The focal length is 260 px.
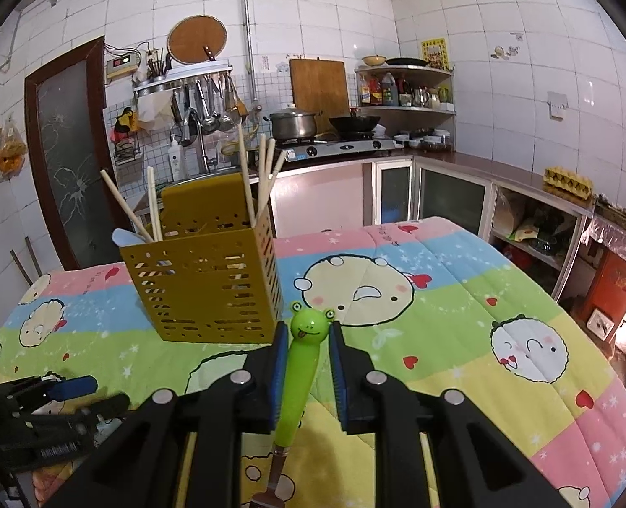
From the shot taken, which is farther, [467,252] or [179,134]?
[179,134]

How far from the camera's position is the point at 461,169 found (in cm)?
114.9

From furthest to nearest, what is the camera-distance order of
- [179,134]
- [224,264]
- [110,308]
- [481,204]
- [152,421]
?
[179,134] → [481,204] → [110,308] → [224,264] → [152,421]

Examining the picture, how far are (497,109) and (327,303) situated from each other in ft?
6.069

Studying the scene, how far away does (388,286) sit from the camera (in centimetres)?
31.5

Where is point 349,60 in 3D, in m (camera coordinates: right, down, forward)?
(0.284, -1.468, 1.548)

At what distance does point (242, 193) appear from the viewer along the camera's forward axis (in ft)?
0.873

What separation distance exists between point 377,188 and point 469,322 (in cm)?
126.3

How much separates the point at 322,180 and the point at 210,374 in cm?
117.3

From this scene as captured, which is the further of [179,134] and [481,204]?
[179,134]

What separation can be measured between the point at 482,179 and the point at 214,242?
1305 millimetres

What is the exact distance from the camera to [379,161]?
1.336 meters

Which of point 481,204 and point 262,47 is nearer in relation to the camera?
point 481,204

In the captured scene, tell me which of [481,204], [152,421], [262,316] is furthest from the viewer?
[481,204]

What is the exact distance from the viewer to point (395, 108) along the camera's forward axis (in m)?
1.579

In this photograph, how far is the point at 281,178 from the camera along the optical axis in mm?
1154

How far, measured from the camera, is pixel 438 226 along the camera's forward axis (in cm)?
43.8

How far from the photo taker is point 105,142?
1061mm

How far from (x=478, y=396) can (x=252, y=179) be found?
107.1cm

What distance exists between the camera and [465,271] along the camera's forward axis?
315 millimetres

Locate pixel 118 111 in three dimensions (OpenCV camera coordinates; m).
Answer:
(-1.128, -0.854, 1.020)

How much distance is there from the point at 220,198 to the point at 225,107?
54.08 inches

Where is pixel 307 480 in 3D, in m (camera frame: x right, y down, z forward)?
(-0.003, 0.163, 0.132)
